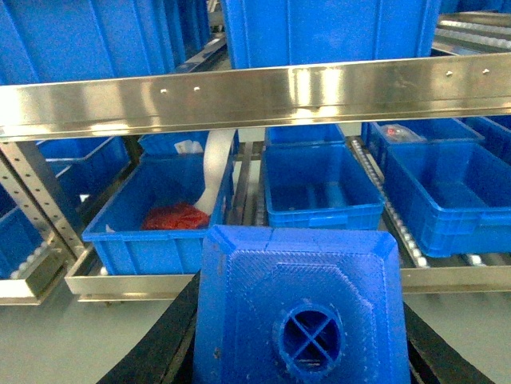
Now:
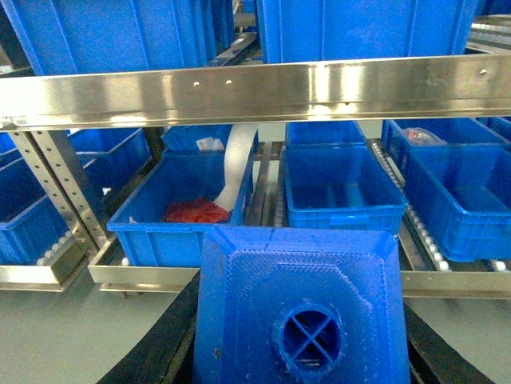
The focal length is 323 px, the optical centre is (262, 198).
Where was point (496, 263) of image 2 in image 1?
[472, 257]
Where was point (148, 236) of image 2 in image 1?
[126, 245]
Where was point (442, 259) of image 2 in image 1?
[421, 255]
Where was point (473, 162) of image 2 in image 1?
[449, 157]
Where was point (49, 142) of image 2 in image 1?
[16, 152]
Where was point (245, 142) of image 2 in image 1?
[224, 143]
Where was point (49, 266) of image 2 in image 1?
[23, 279]
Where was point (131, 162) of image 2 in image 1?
[109, 167]
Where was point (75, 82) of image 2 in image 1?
[37, 91]
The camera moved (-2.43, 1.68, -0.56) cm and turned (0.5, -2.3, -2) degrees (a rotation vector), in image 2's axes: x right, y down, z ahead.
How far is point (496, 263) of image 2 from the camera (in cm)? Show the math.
In image 1: (472, 257)
Lens distortion: small
Without the rotation = (472, 257) rotated by (-0.5, 2.3, 2) degrees = (489, 269)
Shift in x = 489 - 496 = -7 px, too small to triangulate
Depth by eye ≈ 88.8 cm
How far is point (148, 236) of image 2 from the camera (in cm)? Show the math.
In image 1: (126, 245)
Lens distortion: small
Without the rotation = (126, 245) rotated by (-0.5, 2.3, 2) degrees = (139, 243)
Shift in x = 139 - 148 = -9 px, too small to triangulate
Depth by eye ≈ 88.0 cm
